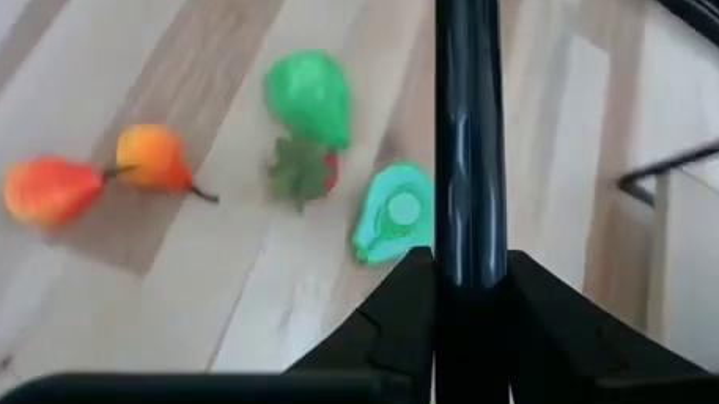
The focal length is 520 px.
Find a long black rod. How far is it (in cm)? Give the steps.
Position in the image: (464, 102)
Edges: (434, 181), (505, 180)
Apparent size = √((505 − 434)² + (181 − 180)²) = 71 px
Physical size ≈ 1.4 cm
Depth = focal length × physical size / apparent size = 520 × 1.4 / 71 = 10.3 cm
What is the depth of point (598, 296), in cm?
37.2
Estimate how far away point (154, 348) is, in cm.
23.5
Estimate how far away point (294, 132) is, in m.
0.295
